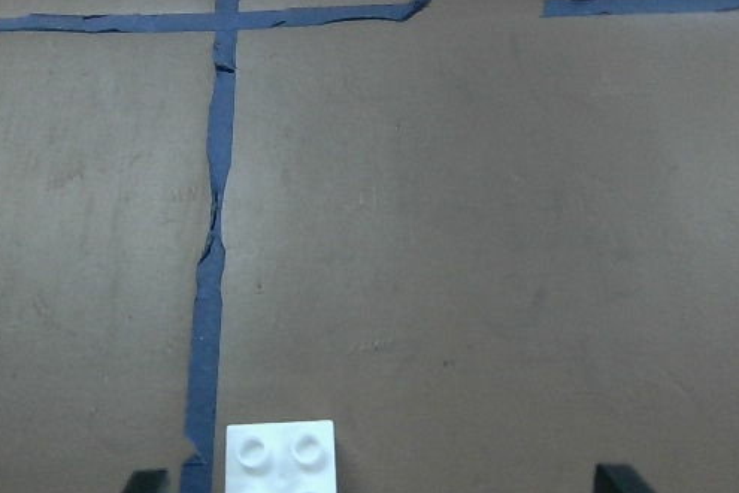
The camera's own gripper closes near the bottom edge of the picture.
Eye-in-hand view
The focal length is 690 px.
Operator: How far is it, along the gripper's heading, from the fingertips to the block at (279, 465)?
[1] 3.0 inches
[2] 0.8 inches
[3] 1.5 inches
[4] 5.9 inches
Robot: 3
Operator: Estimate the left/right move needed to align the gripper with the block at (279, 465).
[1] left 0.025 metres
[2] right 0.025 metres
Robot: 1
